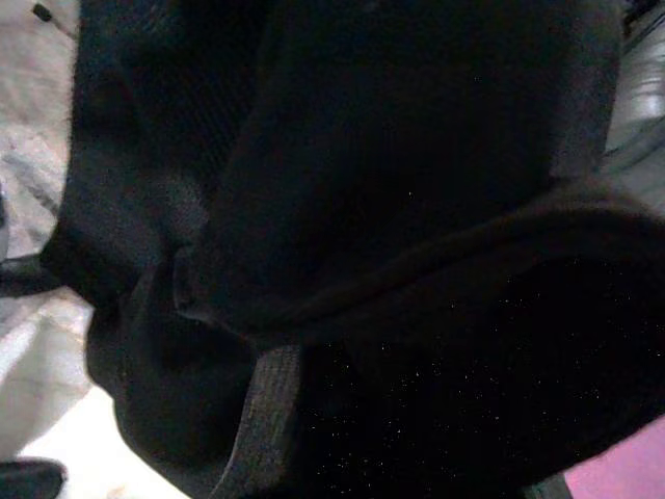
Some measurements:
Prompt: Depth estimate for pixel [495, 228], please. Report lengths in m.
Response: 0.06

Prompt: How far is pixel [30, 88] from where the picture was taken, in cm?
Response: 80

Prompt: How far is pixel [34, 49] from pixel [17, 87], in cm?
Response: 11

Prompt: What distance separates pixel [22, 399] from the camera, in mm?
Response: 609

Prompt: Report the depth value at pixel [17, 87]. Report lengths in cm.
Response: 79

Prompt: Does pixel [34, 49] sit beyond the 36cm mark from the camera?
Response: yep

